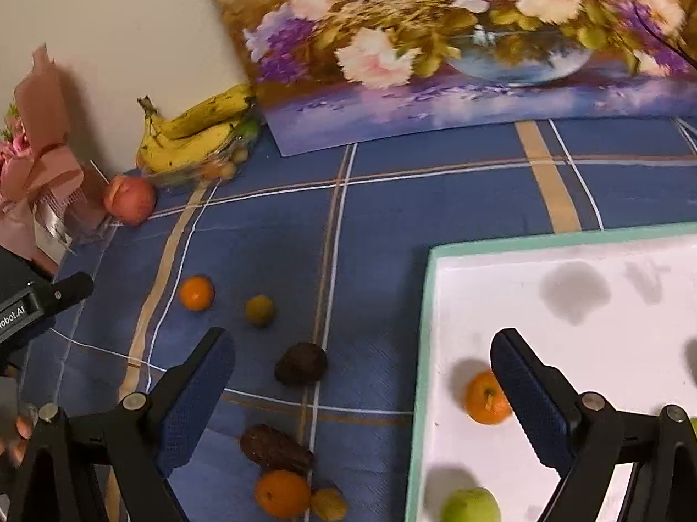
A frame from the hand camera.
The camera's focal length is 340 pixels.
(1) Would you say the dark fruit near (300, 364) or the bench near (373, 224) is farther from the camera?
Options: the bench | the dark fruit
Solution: the bench
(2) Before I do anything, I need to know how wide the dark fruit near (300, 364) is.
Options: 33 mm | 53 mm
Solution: 33 mm
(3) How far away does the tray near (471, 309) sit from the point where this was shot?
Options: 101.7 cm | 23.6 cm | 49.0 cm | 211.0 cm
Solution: 23.6 cm
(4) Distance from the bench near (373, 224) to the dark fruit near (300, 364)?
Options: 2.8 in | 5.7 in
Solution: 5.7 in
